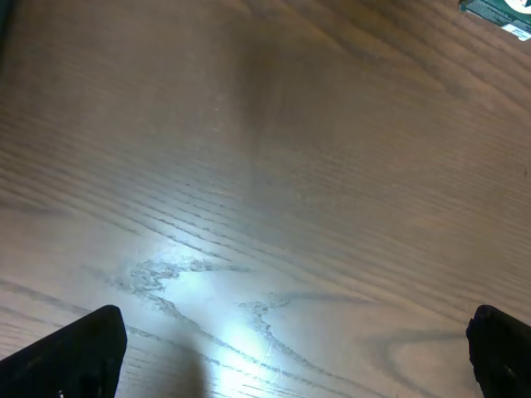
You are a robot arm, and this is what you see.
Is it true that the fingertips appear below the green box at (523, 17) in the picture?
Yes.
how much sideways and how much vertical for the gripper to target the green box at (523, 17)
That's 16.7cm to the right and 7.8cm up.
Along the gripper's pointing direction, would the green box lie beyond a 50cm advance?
No
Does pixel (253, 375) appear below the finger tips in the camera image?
Yes.
